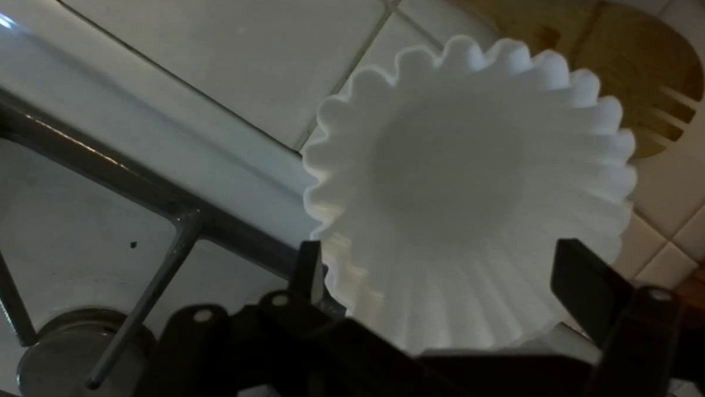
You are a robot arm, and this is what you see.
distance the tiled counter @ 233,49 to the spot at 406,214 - 4.4 in
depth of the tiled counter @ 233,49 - 7.7 in
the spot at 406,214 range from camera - 8.7 in
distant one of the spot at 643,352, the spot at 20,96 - The spot at 20,96
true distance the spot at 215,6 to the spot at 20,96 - 3.7 in
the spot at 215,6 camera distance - 7.3 in
